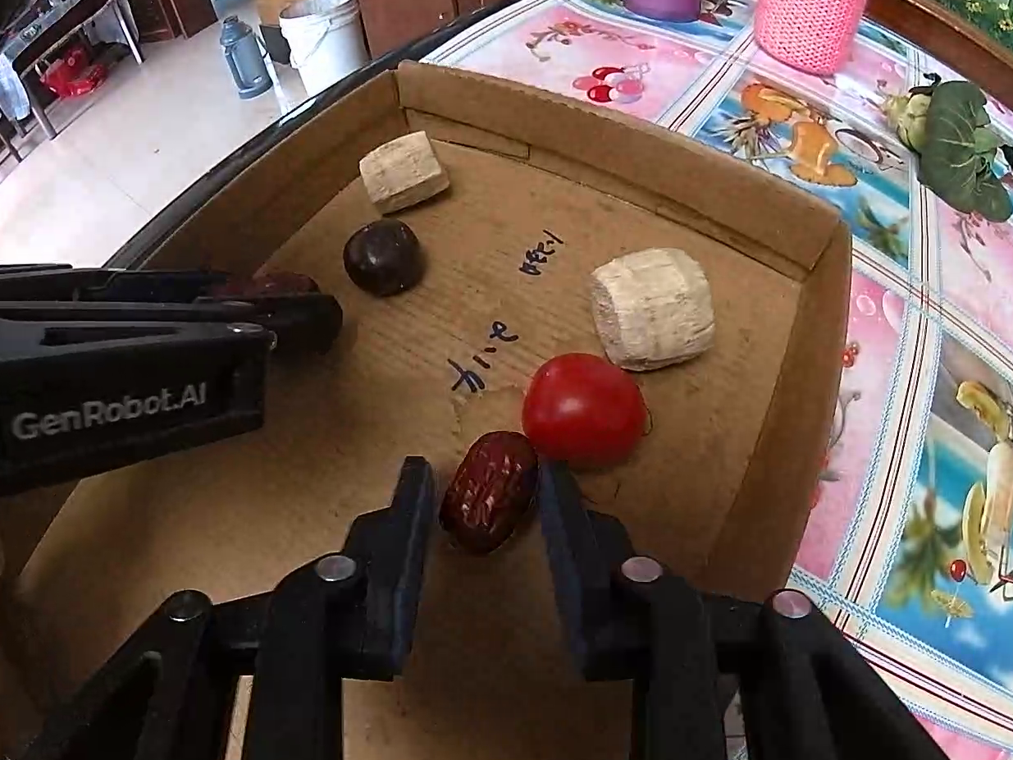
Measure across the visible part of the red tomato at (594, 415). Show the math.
Actual size: about 3.3 cm
Opposite edges: (525, 390), (645, 434)
Size in the image = sqrt((645 - 525)^2 + (434 - 390)^2) = 128 px
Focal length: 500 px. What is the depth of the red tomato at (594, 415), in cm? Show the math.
Depth = focal length * actual size / size in the image = 500 * 3.3 / 128 = 12.9 cm
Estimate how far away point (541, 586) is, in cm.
12.0
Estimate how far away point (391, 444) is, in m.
0.145
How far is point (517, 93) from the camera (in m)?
0.185
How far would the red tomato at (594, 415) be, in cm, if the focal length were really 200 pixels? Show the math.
Depth = focal length * actual size / size in the image = 200 * 3.3 / 128 = 5.2 cm
